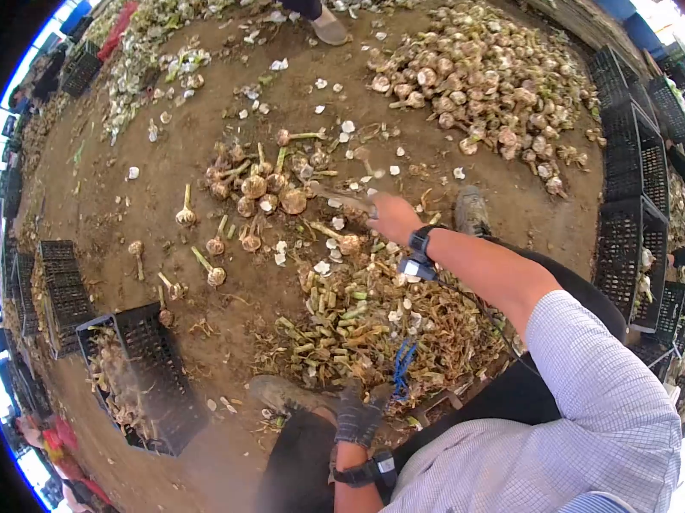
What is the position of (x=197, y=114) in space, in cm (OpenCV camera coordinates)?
(-46.3, -44.2, 64.4)

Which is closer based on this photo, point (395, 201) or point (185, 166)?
point (395, 201)

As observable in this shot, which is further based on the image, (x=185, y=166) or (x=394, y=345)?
(x=185, y=166)

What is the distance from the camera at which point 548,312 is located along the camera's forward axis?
21.9cm

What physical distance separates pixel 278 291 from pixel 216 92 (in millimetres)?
651

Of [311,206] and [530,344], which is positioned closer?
[530,344]

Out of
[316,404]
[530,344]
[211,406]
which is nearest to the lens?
[530,344]

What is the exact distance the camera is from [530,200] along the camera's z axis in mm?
647

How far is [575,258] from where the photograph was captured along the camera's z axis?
591 mm

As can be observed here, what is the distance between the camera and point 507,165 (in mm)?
627

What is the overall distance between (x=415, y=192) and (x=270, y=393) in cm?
65.1

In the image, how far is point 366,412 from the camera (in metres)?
0.351

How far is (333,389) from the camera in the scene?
625mm

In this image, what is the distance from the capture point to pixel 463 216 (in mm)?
609

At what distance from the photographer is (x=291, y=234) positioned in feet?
2.186

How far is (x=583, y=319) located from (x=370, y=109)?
2.259 feet

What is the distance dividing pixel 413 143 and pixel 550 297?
22.13 inches

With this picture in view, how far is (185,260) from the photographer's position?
657 mm

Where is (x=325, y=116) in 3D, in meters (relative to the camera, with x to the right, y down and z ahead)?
(-0.055, -0.391, 0.660)

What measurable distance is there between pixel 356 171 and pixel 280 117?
0.899 ft

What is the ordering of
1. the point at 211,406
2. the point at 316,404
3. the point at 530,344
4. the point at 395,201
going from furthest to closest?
the point at 211,406 → the point at 316,404 → the point at 395,201 → the point at 530,344

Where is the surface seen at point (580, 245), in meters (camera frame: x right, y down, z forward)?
(0.764, -0.045, 0.590)

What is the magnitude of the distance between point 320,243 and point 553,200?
73.3cm
